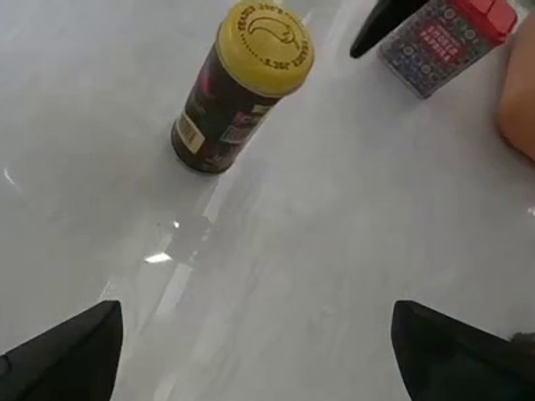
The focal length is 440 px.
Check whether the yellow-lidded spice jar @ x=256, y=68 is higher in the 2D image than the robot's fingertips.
yes
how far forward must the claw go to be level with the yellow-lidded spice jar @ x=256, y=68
around 119 millimetres
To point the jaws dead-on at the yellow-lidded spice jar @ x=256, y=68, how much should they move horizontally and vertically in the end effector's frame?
right 5 millimetres, then up 64 millimetres
